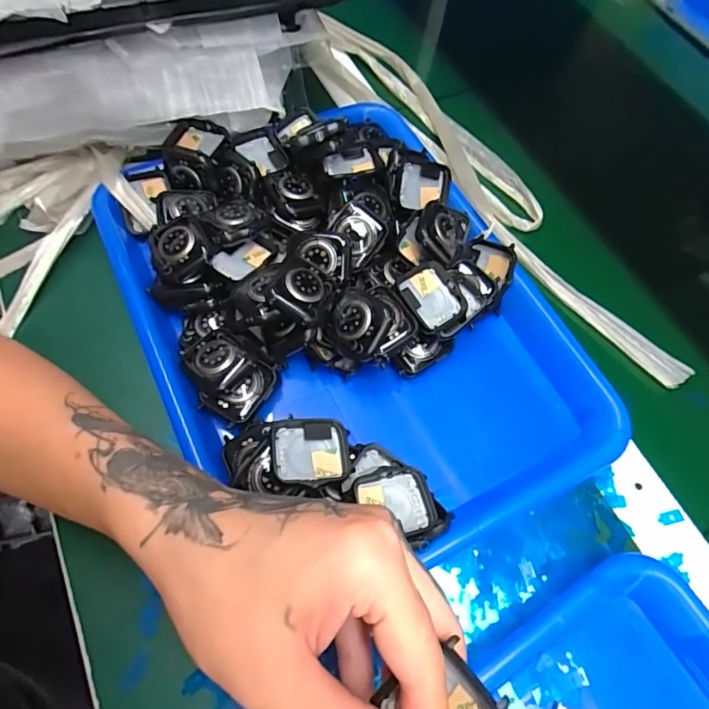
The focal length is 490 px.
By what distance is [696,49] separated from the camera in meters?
0.569

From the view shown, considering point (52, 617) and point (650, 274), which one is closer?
point (52, 617)

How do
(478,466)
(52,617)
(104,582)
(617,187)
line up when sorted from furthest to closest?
(617,187) > (52,617) > (478,466) > (104,582)

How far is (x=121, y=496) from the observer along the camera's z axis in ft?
0.619

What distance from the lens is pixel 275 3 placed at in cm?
32.2

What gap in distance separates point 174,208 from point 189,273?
0.208ft

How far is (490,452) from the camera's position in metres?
0.312

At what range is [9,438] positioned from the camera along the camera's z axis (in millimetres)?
223

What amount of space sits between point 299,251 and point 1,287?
0.731ft

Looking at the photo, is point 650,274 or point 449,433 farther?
point 650,274

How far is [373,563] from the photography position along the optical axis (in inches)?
6.19

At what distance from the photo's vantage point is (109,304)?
42.6 cm

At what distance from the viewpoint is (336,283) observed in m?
0.317

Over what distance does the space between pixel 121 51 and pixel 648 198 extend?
2.672 feet

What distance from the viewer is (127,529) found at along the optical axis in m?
0.184

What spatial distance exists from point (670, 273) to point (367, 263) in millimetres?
744

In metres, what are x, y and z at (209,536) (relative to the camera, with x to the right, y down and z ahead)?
(-0.051, 0.065, 0.173)

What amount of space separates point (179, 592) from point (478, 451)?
203mm

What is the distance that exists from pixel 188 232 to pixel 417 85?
26.9cm

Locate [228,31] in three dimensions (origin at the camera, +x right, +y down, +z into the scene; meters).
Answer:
(-0.085, -0.218, 0.329)

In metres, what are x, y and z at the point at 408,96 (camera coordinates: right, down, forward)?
(0.050, -0.239, 0.451)

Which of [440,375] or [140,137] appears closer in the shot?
[440,375]

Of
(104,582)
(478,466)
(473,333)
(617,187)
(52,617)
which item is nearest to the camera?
(104,582)
